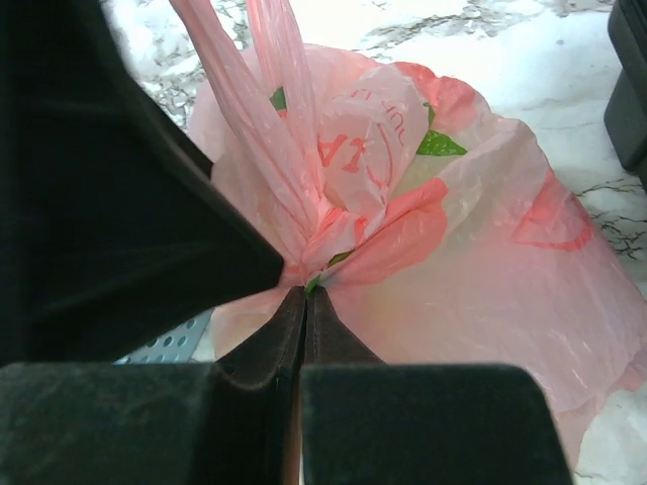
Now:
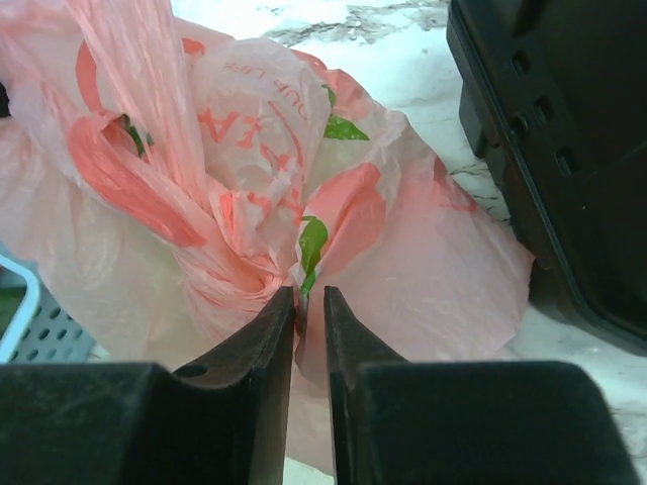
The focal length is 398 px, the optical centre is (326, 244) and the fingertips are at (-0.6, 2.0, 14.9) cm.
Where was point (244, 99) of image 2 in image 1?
[351, 121]
